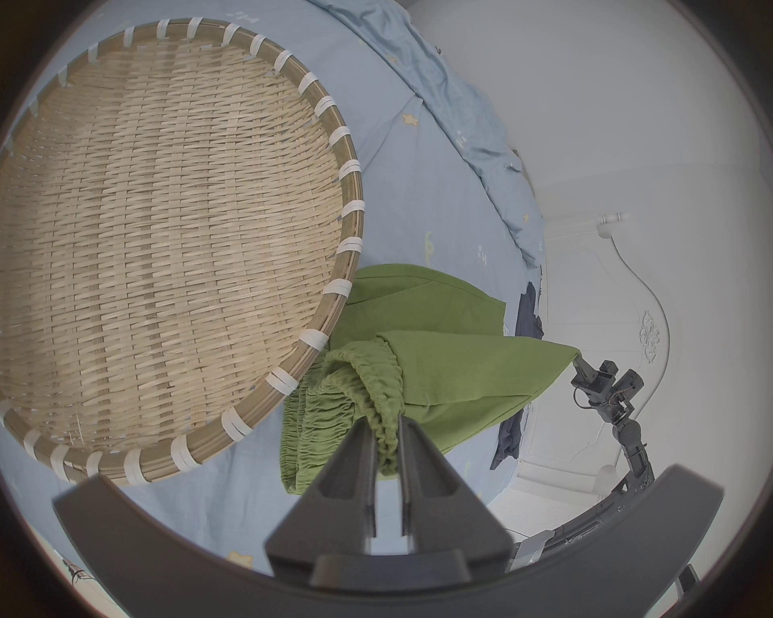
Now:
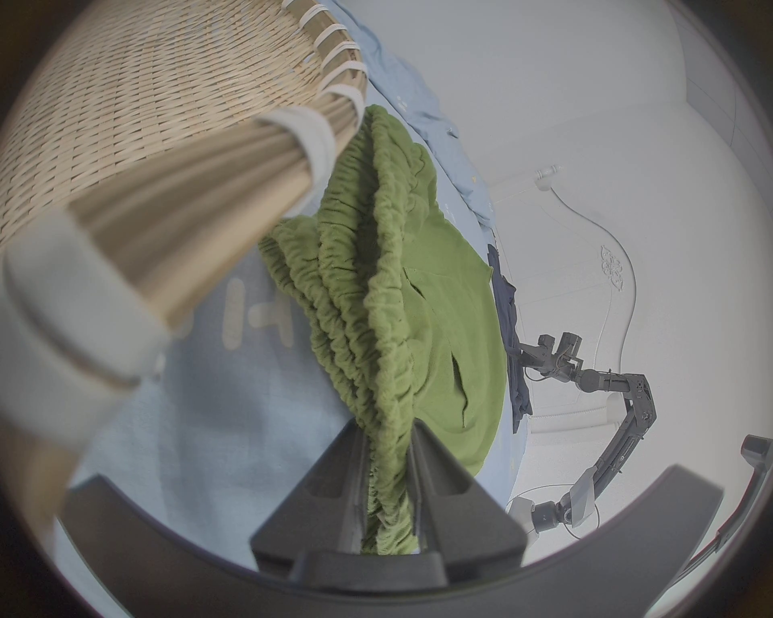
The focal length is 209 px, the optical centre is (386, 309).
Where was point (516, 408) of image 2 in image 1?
[502, 447]
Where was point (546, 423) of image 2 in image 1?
[532, 471]
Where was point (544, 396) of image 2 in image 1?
[541, 445]
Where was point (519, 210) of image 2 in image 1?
[573, 252]
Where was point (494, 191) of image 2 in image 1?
[554, 226]
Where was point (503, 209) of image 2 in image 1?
[559, 247]
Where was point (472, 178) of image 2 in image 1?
[524, 216]
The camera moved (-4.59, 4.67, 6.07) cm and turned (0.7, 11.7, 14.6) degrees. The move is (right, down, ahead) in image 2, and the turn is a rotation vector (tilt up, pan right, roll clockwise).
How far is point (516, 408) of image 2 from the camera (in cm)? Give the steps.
Match in image 1: (502, 447)
Lens distortion: too large to triangulate
Depth by eye ≈ 50.4 cm
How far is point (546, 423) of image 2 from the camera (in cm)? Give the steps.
Match in image 1: (532, 471)
Lens distortion: too large to triangulate
Depth by eye ≈ 71.7 cm
